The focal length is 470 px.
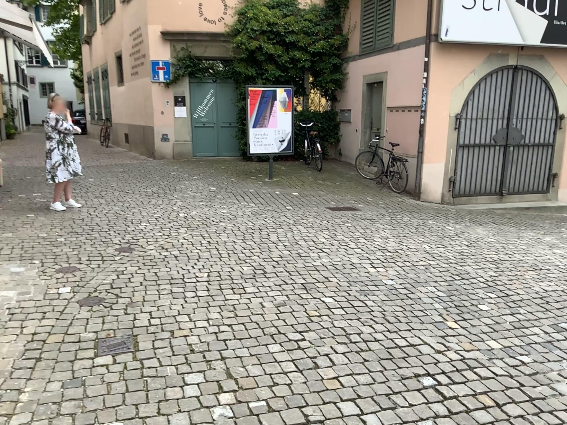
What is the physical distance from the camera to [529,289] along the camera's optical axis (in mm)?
4430

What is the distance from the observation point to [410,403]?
2.50 meters

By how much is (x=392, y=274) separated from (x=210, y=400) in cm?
270

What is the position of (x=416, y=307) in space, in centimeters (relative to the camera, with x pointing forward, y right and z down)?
(384, 112, 78)

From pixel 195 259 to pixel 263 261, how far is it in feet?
2.29

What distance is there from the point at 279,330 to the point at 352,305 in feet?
2.58

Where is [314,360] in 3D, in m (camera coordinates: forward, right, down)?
(2.88, 0.22, 0.90)

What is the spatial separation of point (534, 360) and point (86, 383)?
276 centimetres

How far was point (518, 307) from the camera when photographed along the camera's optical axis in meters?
3.99

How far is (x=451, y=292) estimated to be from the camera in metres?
4.26

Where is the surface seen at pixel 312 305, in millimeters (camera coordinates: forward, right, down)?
(3740, 266, 737)

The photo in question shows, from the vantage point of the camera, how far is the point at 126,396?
2422 millimetres

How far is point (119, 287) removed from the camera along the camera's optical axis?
3.92 meters

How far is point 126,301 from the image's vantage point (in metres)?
3.65

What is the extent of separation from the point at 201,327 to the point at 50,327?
39.3 inches

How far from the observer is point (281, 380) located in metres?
2.64

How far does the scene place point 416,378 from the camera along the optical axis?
274cm
